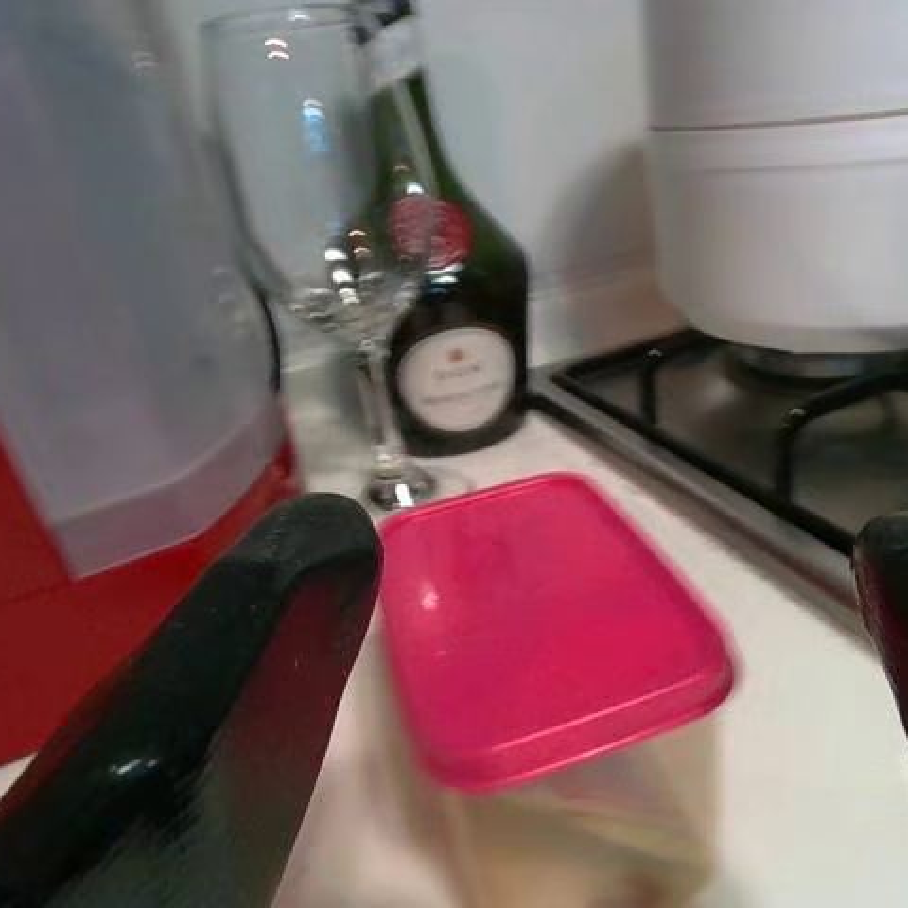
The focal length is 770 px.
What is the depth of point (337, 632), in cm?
8.5
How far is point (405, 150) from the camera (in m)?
0.340
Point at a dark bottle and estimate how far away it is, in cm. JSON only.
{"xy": [458, 364], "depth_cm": 36.2}
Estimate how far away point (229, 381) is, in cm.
25.4
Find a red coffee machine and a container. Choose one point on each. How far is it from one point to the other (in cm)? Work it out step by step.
Red coffee machine: pixel (118, 439), depth ≈ 21.7 cm
Container: pixel (562, 670), depth ≈ 14.7 cm
Gap in the image plane ≈ 13.4 cm
Depth gap = 21.7 - 14.7 = 7.0 cm
Total distance = √(gap in the image plane² + depth gap²) = √(13.4² + 7.0²) = 15.1 cm
